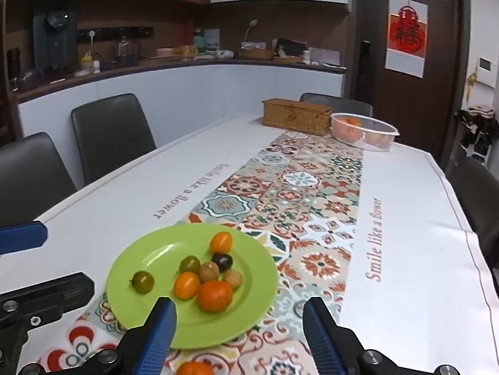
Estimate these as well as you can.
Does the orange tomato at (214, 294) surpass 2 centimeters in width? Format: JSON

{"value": true}

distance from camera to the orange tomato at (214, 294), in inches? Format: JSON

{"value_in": 11.8}

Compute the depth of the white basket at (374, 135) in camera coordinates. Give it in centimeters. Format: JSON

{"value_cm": 83.2}

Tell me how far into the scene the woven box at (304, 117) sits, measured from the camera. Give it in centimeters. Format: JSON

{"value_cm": 95.3}

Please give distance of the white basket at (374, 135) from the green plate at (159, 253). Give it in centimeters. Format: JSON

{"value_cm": 80.5}

